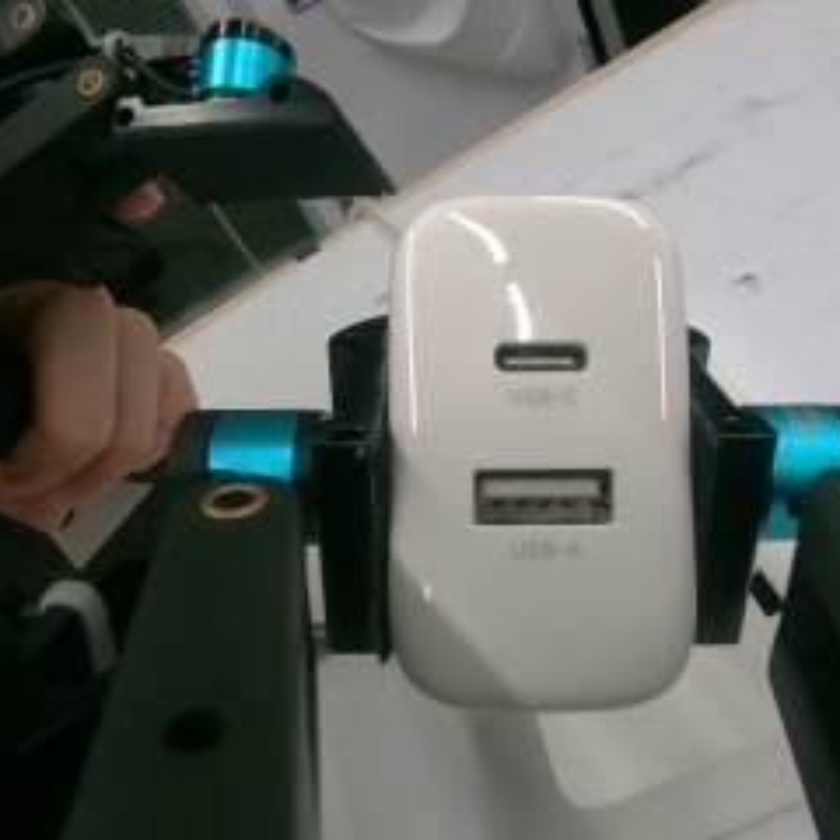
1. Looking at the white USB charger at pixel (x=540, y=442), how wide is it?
It measures about 3.5 centimeters.
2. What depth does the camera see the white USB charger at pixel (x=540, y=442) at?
8.8 centimeters, roughly.
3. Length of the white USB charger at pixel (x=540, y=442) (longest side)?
6.0 centimeters.
